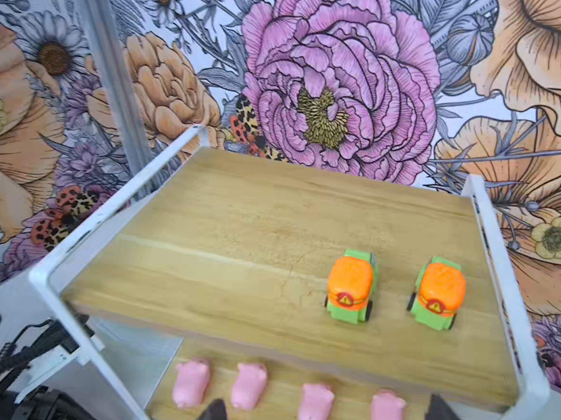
> Which sits further from the lens, the orange-and-green plastic toy car located at [436, 299] or the bamboo board located at [215, 267]?
the bamboo board
> What's the physical length of the orange-and-green plastic toy car located at [436, 299] (cm)? Round it.
4 centimetres
